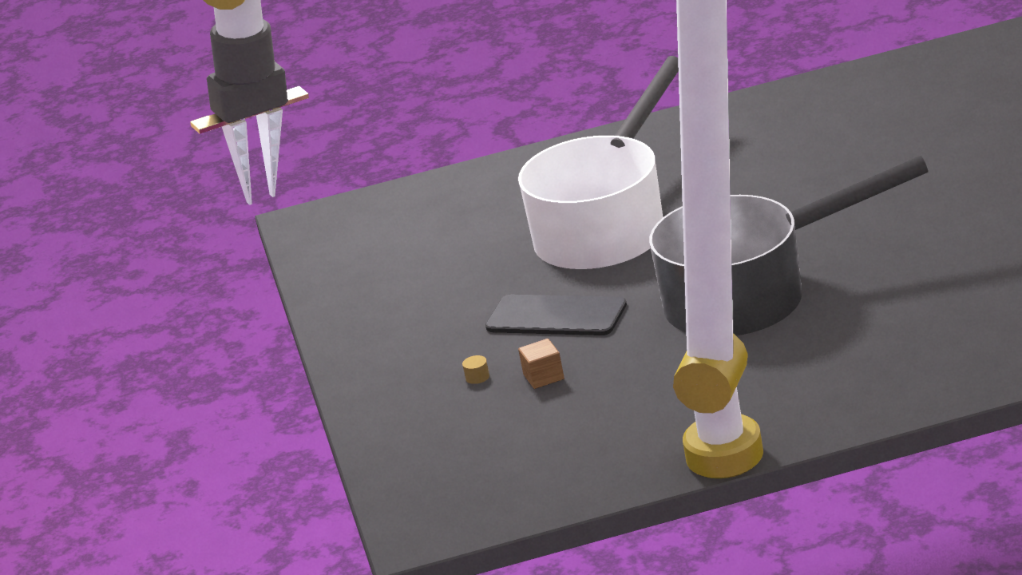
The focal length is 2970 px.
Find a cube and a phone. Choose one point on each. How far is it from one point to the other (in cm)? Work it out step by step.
Cube: pixel (540, 363), depth ≈ 339.6 cm
Phone: pixel (556, 315), depth ≈ 353.0 cm
Offset in the image plane ≈ 5.8 cm
Depth offset = 353.0 - 339.6 = 13.4 cm
Total distance = √(offset in the image plane² + depth offset²) = √(5.8² + 13.4²) = 14.6 cm
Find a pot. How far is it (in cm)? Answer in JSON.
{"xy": [765, 240], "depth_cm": 353.9}
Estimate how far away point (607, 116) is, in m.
5.74
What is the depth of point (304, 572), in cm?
457.1
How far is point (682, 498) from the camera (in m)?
3.17
